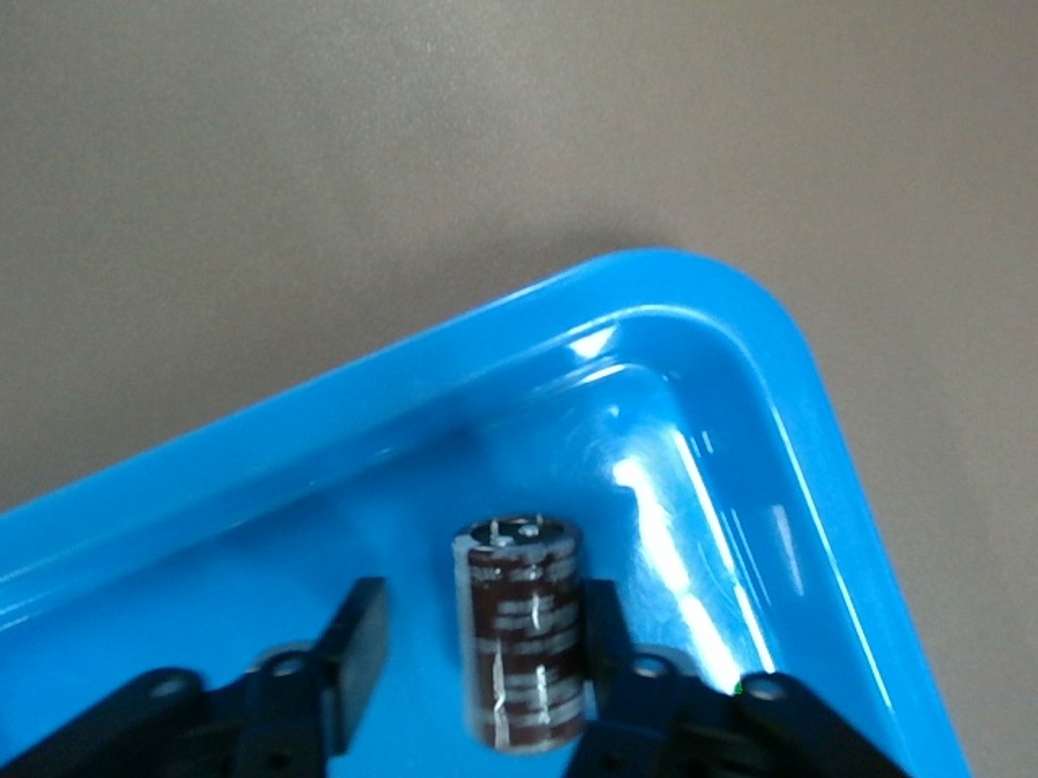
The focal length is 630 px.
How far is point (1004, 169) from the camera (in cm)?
15.9
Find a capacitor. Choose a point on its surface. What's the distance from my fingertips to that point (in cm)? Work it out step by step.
Where the fingertips would meet: pixel (484, 633), depth: about 16.4 cm
Capacitor: pixel (482, 624), depth: about 13.2 cm
Ahead = object depth - fingertip depth = 13.2 - 16.4 = -3.2 cm
Right of the fingertips: about 0.2 cm
Down from the fingertips: about -1.4 cm
Straight-line distance = sqrt(ahead^2 + right^2 + down^2) = sqrt((-3.2)^2 + 0.2^2 + (-1.4)^2) = 3.5 cm
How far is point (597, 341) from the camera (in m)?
0.135
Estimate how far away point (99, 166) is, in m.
0.151
